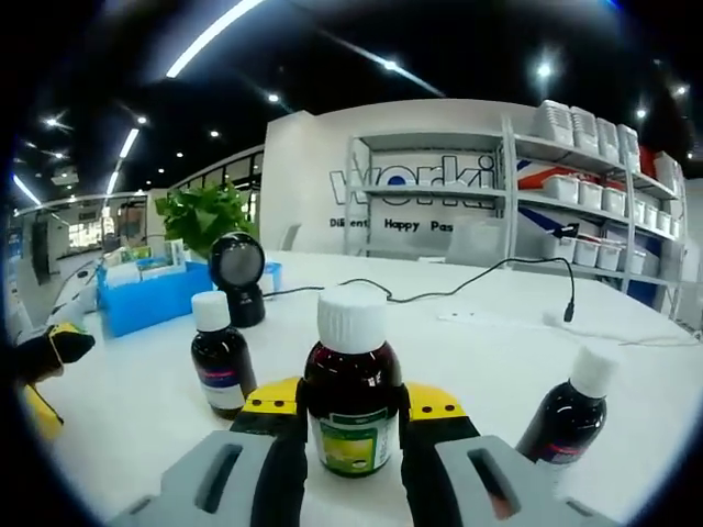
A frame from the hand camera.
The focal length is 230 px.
Farther one, the surface at (519, 174) or the surface at (323, 123)?
Of the surface at (519, 174) and the surface at (323, 123), the camera is farther from the surface at (323, 123).

If I'm looking through this camera, how far away is the surface at (414, 355)? (in centimeters)
Relative to the camera, the surface at (414, 355) sits at a depth of 25.1 centimetres.

Taking depth into account, what's the distance between the surface at (414, 355) and the surface at (332, 333)? (in centimeters)
The surface at (332, 333) lies at a distance from the surface at (414, 355) of about 19.3 centimetres.

i need the depth for the surface at (332, 333)
(in centimeters)
Judging by eye, the surface at (332, 333) is 8.8 centimetres from the camera.

I'd like the distance from the camera to the surface at (510, 390). (in centimeters)
In camera coordinates, the surface at (510, 390) has a depth of 16.8 centimetres.

Say the depth of the surface at (232, 150). (in centimeters)
The surface at (232, 150) is at a depth of 387.6 centimetres.

what is distance of the surface at (234, 324) to the camera
(in centimeters)
Judging by eye, the surface at (234, 324) is 30.0 centimetres from the camera.

How distant is the surface at (234, 324) from the surface at (510, 390)? (in centimeters)
A string stretched from the surface at (510, 390) to the surface at (234, 324) would measure 35.7 centimetres.

